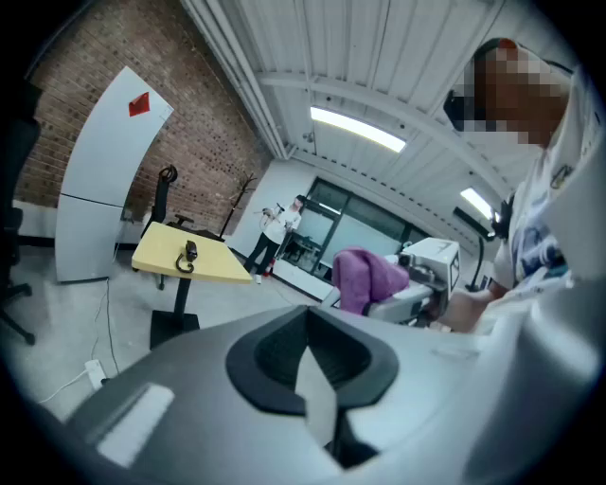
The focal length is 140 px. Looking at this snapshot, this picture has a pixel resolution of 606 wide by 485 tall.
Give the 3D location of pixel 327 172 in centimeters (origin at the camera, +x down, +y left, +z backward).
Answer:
(-142.7, -46.9, -298.1)

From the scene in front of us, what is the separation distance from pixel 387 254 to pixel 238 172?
3697 mm

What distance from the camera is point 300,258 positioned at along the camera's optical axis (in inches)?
128.30

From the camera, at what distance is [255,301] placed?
186.6 cm

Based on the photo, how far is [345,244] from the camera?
324.7 centimetres

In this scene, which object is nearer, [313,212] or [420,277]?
[420,277]

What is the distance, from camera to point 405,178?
7.147 ft

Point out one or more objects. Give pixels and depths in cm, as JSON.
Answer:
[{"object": "telephone", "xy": [190, 255], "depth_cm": 57.5}]

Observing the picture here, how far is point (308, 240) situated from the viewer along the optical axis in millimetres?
3278

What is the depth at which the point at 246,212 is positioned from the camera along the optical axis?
3244 millimetres

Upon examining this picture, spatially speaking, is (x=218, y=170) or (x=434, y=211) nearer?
(x=218, y=170)

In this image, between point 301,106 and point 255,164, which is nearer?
point 301,106

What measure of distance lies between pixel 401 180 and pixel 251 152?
2.923 meters

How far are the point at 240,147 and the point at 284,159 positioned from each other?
1.127 m

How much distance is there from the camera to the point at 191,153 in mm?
1407

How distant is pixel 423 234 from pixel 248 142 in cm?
449.4

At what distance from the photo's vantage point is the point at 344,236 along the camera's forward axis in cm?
325.8

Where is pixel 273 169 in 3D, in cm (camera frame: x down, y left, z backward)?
(-165.3, 78.7, -321.9)
